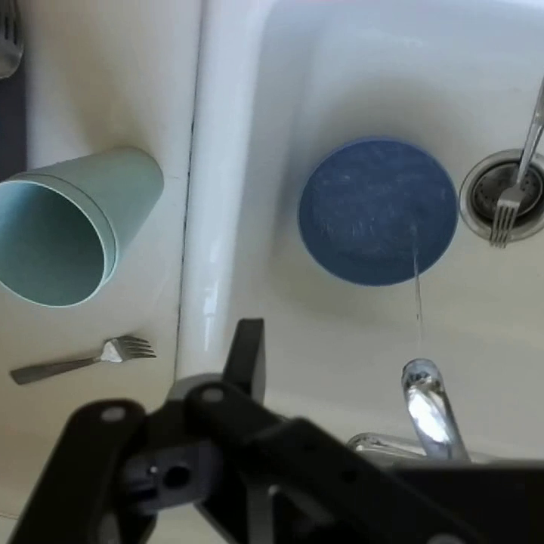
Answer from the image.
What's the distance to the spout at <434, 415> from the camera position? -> Roughly 37.9 cm.
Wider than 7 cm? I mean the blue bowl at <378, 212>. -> Yes.
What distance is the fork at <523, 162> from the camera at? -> Roughly 61.6 cm.
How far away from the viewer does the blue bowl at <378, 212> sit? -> Roughly 59.2 cm.
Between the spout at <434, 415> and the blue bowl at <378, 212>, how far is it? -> Roughly 26.9 cm.
